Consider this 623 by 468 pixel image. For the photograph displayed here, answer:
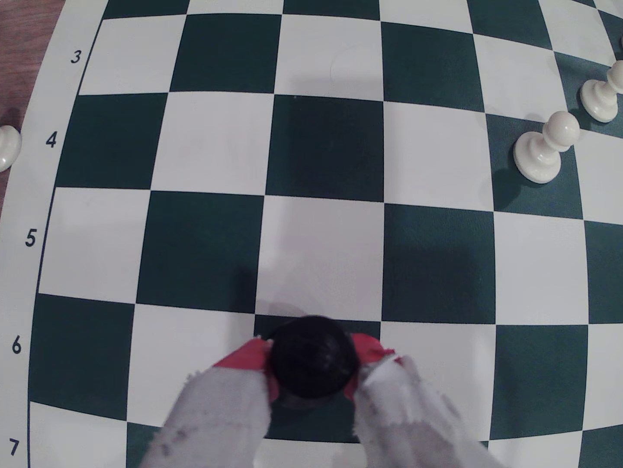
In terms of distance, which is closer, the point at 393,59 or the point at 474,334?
the point at 474,334

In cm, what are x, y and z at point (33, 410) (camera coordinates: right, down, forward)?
(-8.8, 5.6, 14.1)

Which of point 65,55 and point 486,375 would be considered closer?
point 486,375

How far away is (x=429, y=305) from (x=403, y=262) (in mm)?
15

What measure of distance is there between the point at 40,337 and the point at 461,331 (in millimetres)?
131

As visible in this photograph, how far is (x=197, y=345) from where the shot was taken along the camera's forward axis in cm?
14.9

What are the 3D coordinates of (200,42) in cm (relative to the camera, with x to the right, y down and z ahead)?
(-3.9, -6.9, 17.9)

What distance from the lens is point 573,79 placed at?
0.18 m

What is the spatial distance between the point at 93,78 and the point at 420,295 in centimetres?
13.7

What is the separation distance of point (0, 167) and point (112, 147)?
0.05 meters

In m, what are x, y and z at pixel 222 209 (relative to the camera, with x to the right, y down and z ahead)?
(-0.027, -0.008, 0.161)

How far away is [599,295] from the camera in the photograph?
156 mm

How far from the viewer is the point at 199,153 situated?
166mm

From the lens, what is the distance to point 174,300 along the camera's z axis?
152 millimetres

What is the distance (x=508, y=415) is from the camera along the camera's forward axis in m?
0.14

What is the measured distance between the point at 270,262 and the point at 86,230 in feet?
0.20

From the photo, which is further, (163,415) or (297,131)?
(297,131)

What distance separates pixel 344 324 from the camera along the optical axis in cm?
15.2

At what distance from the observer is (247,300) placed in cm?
15.3

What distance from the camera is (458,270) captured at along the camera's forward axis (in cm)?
15.7

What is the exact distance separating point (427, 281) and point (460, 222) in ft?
0.07
